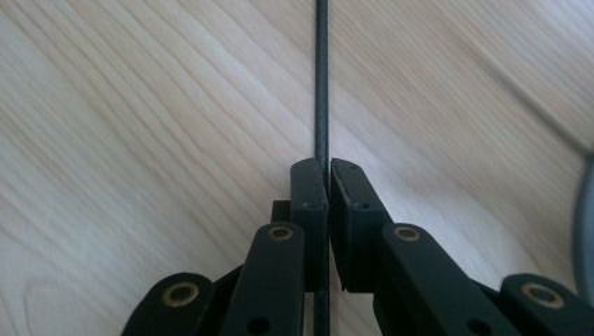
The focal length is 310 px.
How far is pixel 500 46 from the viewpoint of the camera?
0.123 meters

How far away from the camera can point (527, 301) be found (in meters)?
0.052

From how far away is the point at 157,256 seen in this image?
109 millimetres

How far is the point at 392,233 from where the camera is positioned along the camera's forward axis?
0.069m

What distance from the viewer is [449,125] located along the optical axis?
11.8cm

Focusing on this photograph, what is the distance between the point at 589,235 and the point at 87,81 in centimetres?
19.6

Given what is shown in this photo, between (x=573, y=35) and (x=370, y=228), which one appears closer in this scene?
(x=370, y=228)

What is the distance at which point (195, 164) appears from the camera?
11.5 cm

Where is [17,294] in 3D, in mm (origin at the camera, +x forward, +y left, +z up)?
(107, 98, -45)

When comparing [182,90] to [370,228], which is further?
[182,90]

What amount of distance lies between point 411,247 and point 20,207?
0.135m

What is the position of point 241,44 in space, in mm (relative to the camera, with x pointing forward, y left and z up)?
(123, 22, 50)

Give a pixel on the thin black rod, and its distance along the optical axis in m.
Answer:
[321,77], 0.120 m

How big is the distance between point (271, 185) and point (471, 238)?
0.248 ft

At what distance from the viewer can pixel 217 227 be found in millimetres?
111

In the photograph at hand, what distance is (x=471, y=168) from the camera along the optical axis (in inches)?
4.51

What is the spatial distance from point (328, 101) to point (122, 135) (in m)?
0.081

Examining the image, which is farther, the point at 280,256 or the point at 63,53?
the point at 63,53
